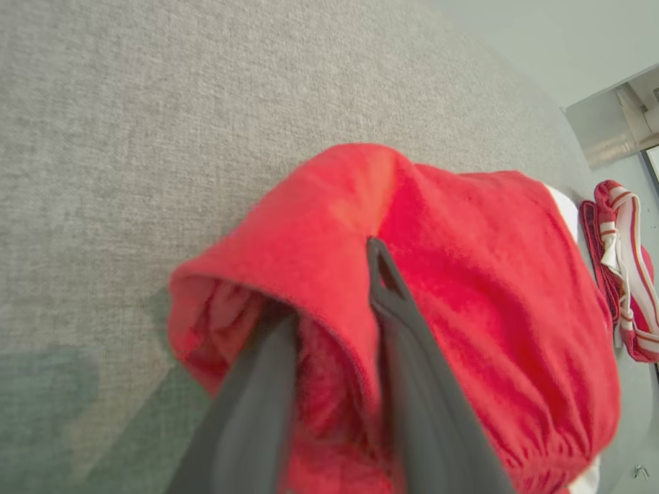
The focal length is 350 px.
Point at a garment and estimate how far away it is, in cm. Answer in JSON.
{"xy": [624, 270], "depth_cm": 33.0}
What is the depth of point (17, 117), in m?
0.09
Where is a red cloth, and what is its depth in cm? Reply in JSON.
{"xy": [470, 229], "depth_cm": 12.0}
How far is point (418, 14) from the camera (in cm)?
26.4
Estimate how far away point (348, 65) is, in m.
0.18
